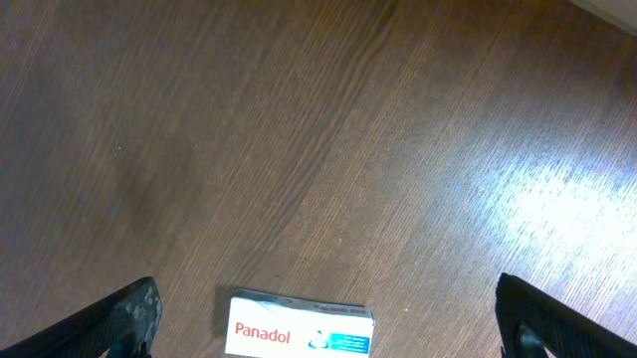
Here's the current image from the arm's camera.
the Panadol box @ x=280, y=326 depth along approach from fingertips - 120 millimeters
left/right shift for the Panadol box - Left 30 millimeters
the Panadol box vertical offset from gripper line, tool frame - Down 152 millimeters
